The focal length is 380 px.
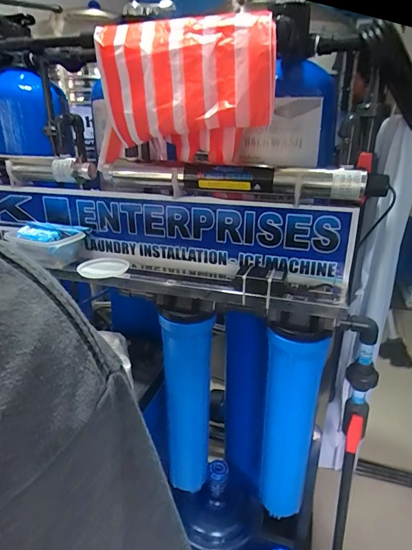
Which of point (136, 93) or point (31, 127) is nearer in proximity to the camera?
point (136, 93)

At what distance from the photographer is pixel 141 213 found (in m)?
0.865

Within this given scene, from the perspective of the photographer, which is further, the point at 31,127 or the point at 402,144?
the point at 31,127

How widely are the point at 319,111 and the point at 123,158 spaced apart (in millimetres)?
419

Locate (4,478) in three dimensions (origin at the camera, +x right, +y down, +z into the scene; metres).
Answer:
(-0.053, 0.053, 0.100)

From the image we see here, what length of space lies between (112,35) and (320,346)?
71.2 centimetres

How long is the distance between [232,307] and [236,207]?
20.7cm

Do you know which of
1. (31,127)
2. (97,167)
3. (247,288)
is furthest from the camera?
(31,127)

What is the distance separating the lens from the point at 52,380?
112 millimetres

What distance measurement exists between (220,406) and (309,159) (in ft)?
3.524

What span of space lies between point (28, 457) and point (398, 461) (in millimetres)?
2076

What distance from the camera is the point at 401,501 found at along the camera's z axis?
1.402m

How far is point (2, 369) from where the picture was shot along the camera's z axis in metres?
0.103

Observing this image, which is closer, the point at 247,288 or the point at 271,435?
the point at 247,288

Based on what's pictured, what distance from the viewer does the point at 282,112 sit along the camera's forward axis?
28.96 inches

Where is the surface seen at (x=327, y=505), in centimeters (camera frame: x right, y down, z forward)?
(42.2, 80.2, 131.8)

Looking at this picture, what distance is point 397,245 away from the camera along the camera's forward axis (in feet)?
3.171

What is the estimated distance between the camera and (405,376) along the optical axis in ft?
6.578

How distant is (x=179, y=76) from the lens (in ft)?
2.223

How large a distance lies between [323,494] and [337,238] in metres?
1.047

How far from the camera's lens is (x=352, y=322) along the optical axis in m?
0.715

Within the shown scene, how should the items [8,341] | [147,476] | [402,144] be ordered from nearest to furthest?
[8,341], [147,476], [402,144]

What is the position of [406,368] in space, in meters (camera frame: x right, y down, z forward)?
(1.081, 0.506, 2.044)
